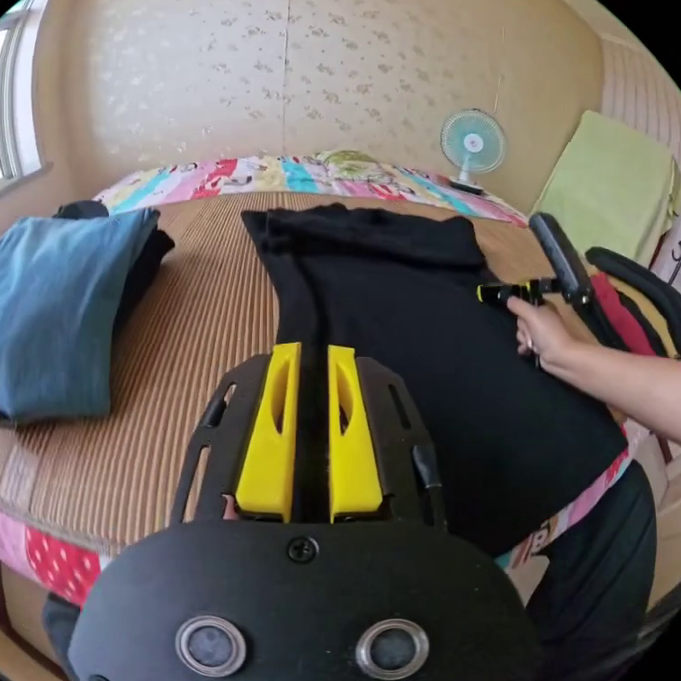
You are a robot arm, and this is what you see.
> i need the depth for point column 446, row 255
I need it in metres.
approx. 0.487 m
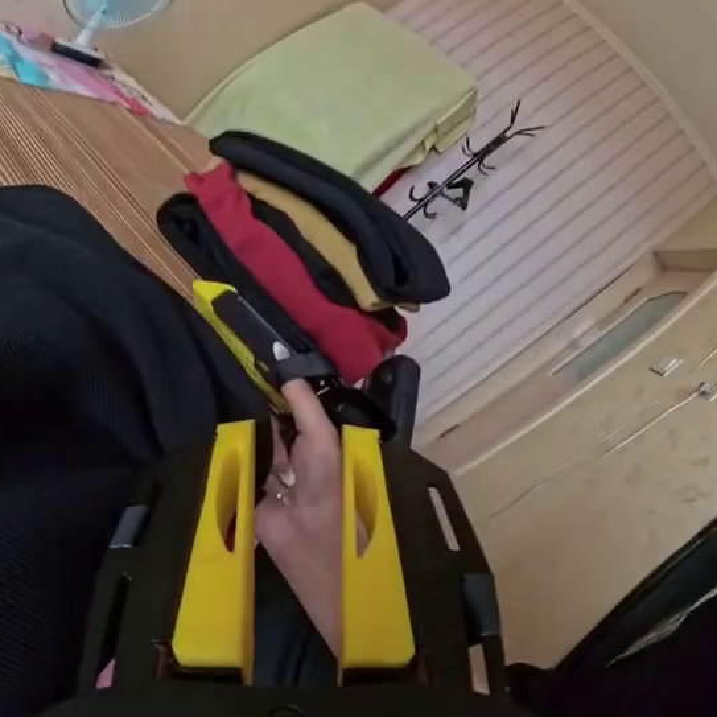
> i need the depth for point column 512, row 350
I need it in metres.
approx. 2.379 m
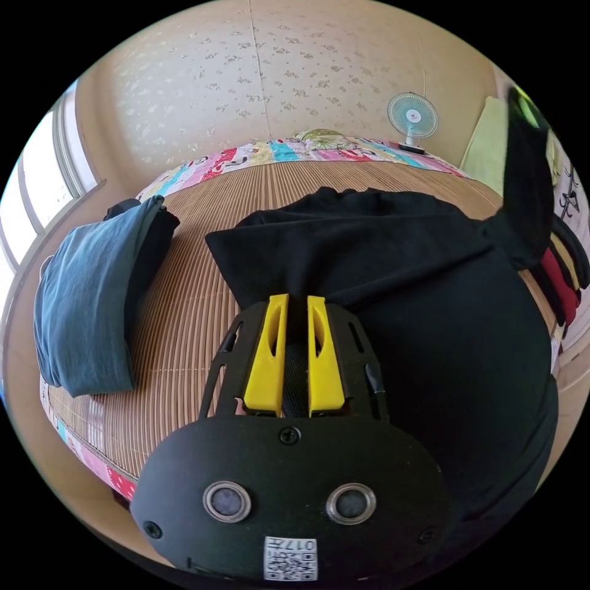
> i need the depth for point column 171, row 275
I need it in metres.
approx. 0.258 m
